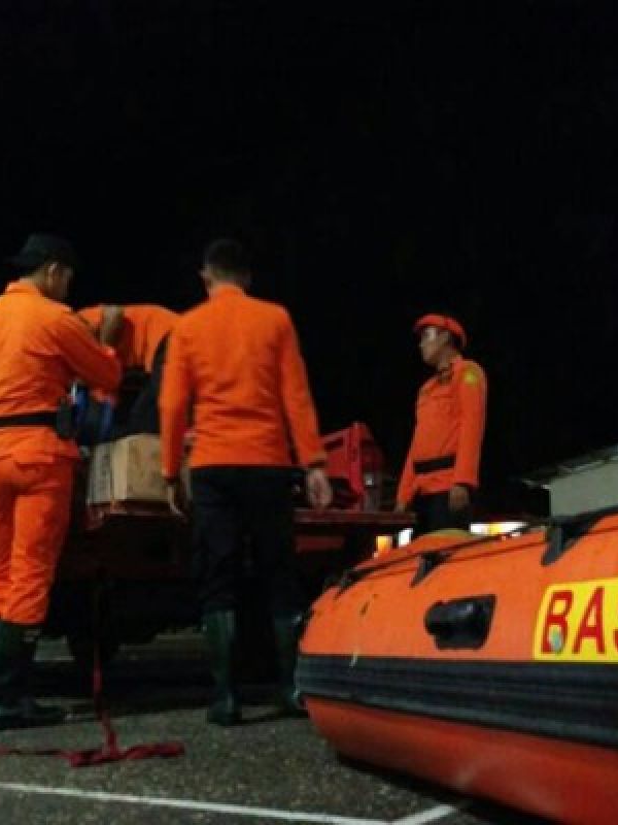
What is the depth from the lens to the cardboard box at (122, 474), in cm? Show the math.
Edges: (86, 483), (164, 483)
Real size across the line of sight: about 32.2 cm
Size in pixels = 164 - 86 = 78 px
Focal length: about 960 px
Distance = focal length * real size / size in pixels = 960 * 32.2 / 78 = 396.3 cm
